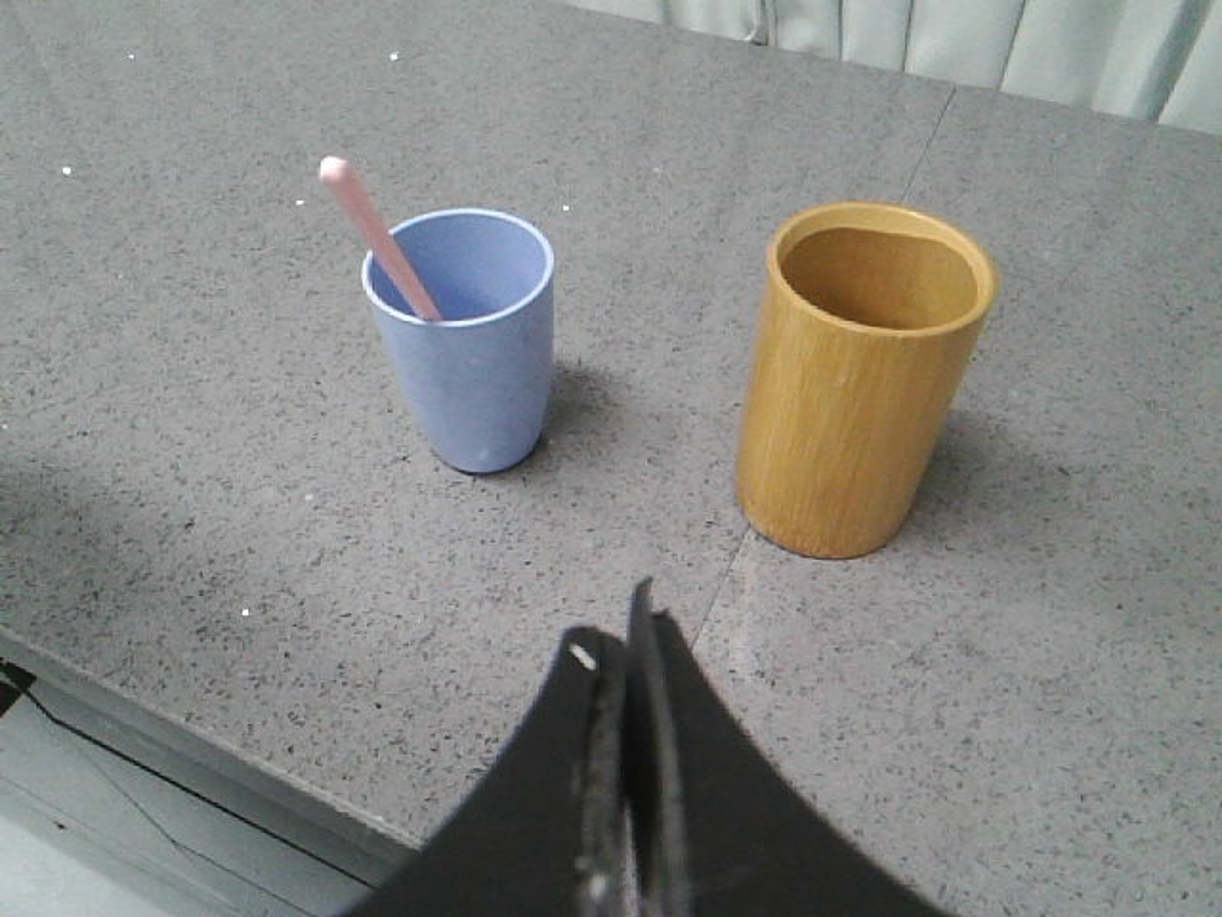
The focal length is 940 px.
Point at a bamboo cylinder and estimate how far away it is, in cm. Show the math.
Position in the image: (881, 295)
Edge pixels: (773, 540), (907, 209)
Span in pixels = √((907 − 773)² + (540 − 209)²) = 357 px
Real span ≈ 14.9 cm
Distance = focal length × real span ÷ span in pixels = 940 × 14.9 ÷ 357 = 39.2 cm
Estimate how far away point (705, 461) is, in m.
0.455
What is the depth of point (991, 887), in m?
0.324
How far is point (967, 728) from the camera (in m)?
0.363
